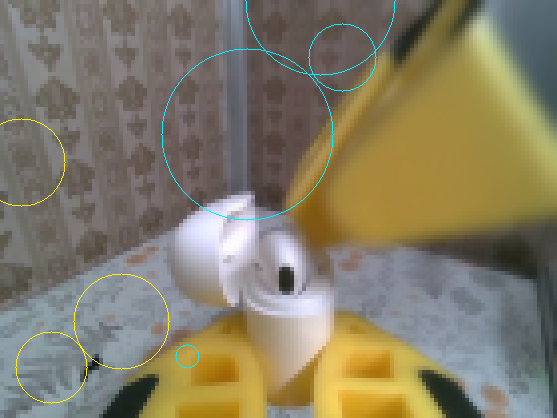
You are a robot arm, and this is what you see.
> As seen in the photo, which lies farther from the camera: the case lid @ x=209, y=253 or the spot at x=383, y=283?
The spot at x=383, y=283.
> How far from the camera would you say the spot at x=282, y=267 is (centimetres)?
6.8 cm.
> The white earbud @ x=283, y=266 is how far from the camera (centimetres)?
6.7 cm.
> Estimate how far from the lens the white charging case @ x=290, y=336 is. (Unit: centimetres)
6.7 cm.
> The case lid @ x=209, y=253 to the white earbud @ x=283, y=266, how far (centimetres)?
1.5 cm.
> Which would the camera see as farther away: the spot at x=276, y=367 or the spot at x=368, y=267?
The spot at x=368, y=267.
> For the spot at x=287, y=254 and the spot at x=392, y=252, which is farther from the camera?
The spot at x=392, y=252.
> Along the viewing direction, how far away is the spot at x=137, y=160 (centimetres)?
70.6 cm.
